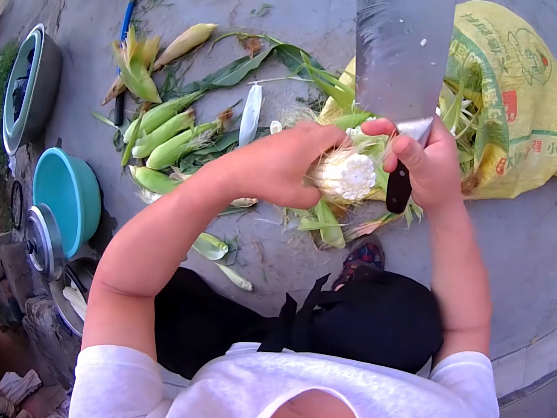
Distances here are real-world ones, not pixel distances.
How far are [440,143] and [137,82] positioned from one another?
706 mm

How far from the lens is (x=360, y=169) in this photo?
218 millimetres

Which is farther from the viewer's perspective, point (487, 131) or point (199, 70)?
point (199, 70)

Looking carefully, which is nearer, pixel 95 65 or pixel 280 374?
pixel 280 374

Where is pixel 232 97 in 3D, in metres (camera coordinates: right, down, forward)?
(-0.118, -0.281, 0.614)

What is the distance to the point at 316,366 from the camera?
0.766ft

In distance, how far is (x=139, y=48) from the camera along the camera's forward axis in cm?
53.8

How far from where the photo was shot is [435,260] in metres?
0.278

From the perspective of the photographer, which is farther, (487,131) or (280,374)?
(487,131)

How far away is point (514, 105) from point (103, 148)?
44.93 inches

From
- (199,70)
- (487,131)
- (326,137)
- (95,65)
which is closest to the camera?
(326,137)

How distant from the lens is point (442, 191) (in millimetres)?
216

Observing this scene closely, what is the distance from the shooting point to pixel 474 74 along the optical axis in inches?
12.94

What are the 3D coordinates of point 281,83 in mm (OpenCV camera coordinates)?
(3, -305, 586)

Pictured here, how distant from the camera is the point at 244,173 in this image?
24.0 centimetres

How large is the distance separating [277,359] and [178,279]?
1.097 feet

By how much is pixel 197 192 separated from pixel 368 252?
46.2cm

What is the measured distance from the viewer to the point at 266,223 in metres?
0.654

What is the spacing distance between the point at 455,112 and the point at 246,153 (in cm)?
39.1

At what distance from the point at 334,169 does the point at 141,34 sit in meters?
0.830

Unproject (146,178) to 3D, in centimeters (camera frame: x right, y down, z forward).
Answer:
(-35.9, -8.0, 64.3)

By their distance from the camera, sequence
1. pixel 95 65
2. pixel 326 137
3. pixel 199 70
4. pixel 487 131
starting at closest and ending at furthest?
pixel 326 137, pixel 487 131, pixel 199 70, pixel 95 65

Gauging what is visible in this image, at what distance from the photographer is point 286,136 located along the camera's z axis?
24.3 cm
